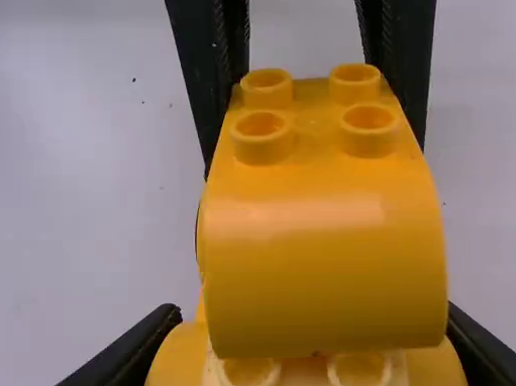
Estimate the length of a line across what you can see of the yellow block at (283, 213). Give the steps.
Real size ≈ 3.5 cm
Opposite edges: (199, 220), (437, 201)
Size in the image = sqrt((437 - 199)^2 + (220 - 201)^2) = 239 px
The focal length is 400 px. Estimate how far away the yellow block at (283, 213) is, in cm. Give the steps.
Distance from the camera = focal length * real size / size in the image = 400 * 3.5 / 239 = 5.9 cm
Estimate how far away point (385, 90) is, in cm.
8.1
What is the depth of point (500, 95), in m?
0.185
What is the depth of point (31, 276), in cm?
12.2
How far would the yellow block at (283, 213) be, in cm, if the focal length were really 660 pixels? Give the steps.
Distance from the camera = focal length * real size / size in the image = 660 * 3.5 / 239 = 9.7 cm
